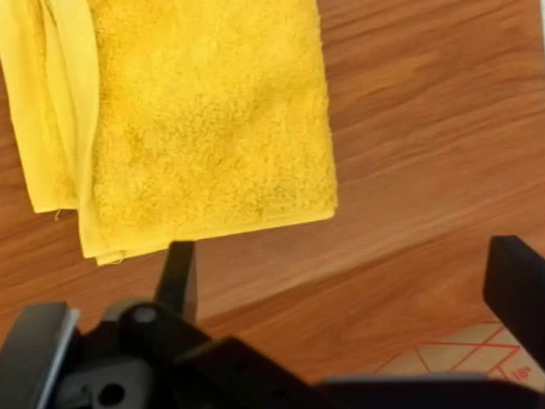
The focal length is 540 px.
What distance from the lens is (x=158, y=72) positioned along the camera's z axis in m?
0.288

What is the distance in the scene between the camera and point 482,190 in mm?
347

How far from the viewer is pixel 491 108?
330 mm

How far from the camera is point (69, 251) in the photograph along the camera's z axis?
1.048 feet

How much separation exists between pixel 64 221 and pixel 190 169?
8.3 centimetres

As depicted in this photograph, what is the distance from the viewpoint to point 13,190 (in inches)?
11.90

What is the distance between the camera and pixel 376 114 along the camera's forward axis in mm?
320

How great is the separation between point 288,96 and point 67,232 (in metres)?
0.153

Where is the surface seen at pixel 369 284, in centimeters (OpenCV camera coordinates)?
(6.4, 5.2, 35.7)

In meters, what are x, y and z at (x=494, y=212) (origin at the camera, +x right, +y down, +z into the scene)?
(0.143, 0.005, 0.354)

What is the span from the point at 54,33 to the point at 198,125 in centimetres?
8.7

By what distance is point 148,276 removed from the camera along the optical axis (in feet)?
1.096

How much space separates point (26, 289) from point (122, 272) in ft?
0.192

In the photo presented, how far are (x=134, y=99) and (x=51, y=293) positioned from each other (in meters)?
0.132

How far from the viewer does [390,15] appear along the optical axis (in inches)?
11.92

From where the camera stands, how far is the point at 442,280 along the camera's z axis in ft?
1.201

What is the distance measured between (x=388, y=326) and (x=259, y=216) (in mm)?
130

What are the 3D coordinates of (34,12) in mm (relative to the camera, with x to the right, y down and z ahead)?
(-121, -98, 268)
